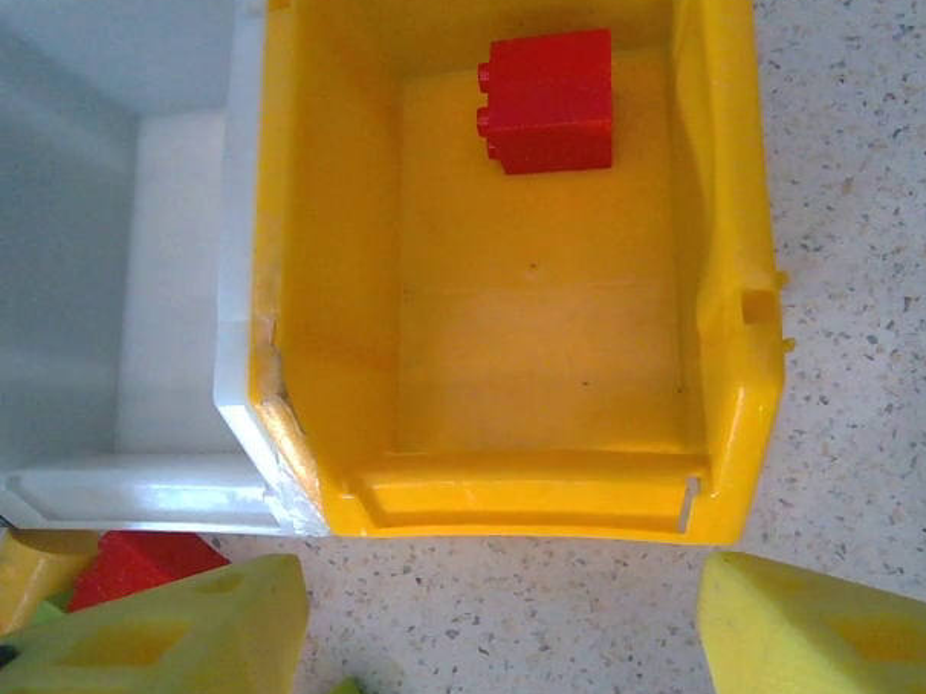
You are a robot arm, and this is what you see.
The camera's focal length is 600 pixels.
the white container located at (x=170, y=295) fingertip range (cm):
20.9
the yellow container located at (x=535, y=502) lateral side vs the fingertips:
right
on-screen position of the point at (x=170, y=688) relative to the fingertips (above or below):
below
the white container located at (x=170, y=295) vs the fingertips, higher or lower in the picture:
higher
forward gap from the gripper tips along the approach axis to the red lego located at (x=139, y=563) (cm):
8.0
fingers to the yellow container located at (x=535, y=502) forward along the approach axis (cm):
6.4
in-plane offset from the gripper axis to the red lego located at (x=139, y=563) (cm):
left 11.9, then down 7.6
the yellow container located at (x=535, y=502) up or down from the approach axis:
down
